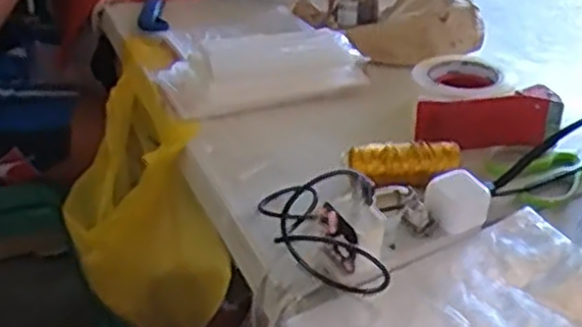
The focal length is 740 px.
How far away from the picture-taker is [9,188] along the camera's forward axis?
3.871 ft

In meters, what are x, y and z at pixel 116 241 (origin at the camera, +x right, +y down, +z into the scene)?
(-0.197, 0.089, 0.871)

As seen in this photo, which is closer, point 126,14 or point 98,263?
point 98,263

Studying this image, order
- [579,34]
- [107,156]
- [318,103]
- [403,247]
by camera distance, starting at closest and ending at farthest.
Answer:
[403,247], [318,103], [107,156], [579,34]

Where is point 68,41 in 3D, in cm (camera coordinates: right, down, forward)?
(-36.0, -20.1, 124.1)

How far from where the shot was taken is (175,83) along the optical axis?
34.18 inches

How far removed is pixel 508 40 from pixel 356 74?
11.74 inches

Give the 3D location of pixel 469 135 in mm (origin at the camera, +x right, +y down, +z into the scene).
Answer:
(184, -28, 745)

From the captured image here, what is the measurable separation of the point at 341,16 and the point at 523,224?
0.459m

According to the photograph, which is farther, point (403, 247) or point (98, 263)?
point (98, 263)

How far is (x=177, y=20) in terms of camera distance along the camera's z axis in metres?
1.104

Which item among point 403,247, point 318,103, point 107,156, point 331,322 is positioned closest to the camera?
point 331,322

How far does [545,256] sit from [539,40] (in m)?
0.541

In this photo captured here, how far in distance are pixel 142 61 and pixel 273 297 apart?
0.480m

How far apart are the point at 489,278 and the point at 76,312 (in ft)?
3.712

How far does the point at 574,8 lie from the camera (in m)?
1.160

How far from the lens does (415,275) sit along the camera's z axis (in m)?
0.584

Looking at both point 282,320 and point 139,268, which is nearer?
point 282,320

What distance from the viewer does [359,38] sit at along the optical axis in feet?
3.164

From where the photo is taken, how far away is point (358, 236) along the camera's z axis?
553mm

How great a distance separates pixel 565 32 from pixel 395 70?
1.154 ft

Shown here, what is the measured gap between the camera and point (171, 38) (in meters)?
1.012

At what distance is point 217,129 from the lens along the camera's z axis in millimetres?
799
